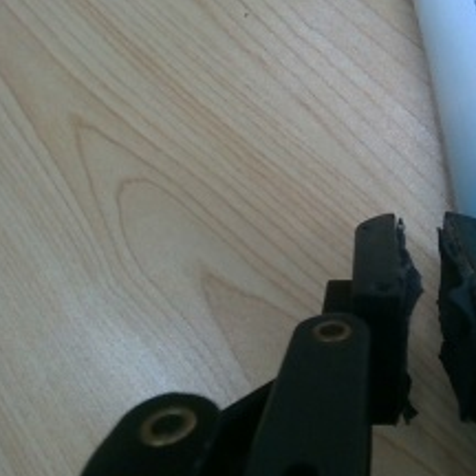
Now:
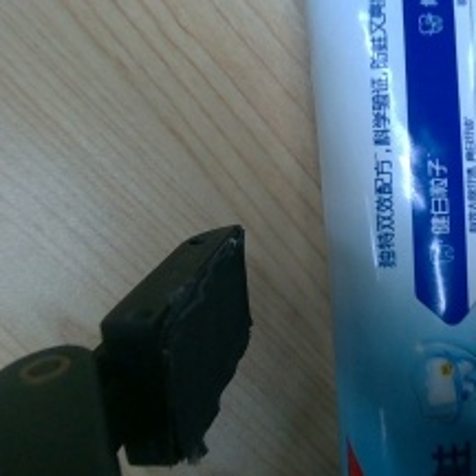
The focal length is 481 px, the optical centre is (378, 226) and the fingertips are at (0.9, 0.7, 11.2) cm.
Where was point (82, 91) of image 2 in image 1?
[230, 84]
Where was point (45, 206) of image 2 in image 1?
[197, 178]
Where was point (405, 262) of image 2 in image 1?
out of view
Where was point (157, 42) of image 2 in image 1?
[288, 39]
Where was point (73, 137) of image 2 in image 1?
[221, 119]
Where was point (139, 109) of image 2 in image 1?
[274, 89]
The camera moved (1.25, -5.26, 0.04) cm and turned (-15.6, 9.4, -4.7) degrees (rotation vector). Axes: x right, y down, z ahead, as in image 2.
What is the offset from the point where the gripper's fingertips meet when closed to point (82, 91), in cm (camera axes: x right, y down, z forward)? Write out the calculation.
Same point in image 1: (230, 84)
Lens distortion: small
Without the rotation = (230, 84) rotated by (15.6, -9.4, 4.7) degrees = (130, -112)
Disparity in y = -112 - 91 = -203 px
Pixels from centre = -112 - 226 = -338 px
Depth = (focal length · move down - pixels from centre · move ahead) / disparity = (481 · (-5.26) - (-338) · 0.04) / (-203) = (-2530.06 - (-13.52)) / (-203) = -2516.54 / (-203) = 12.4 cm
Right of the camera = (x - centre x) · depth / focal length = (82 - 378) · 12.4 / 481 = -7.6 cm
Down from the camera = (y - centre y) · depth / focal length = (91 - 226) · 12.4 / 481 = -3.5 cm
Offset = (right, down, depth) - fingertips = (-7.6, -3.5, 12.4) - (0.9, 0.7, 11.2) = (-8.5, -4.2, 1.2) cm
If I closed now, would that point be between the fingertips? no
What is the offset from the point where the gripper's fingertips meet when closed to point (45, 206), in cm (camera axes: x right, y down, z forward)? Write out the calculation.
Same point in image 1: (197, 178)
Lens distortion: small
Without the rotation = (197, 178) rotated by (15.6, -9.4, 4.7) degrees = (93, 7)
Disparity in y = 7 - 206 = -199 px
Pixels from centre = 7 - 226 = -219 px
Depth = (focal length · move down - pixels from centre · move ahead) / disparity = (481 · (-5.26) - (-219) · 0.04) / (-199) = (-2530.06 - (-8.76)) / (-199) = -2521.3 / (-199) = 12.7 cm
Right of the camera = (x - centre x) · depth / focal length = (45 - 378) · 12.7 / 481 = -8.8 cm
Down from the camera = (y - centre y) · depth / focal length = (206 - 226) · 12.7 / 481 = -0.5 cm
Offset = (right, down, depth) - fingertips = (-8.8, -0.5, 12.7) - (0.9, 0.7, 11.2) = (-9.7, -1.2, 1.5) cm
If I closed now, would that point be between the fingertips? no
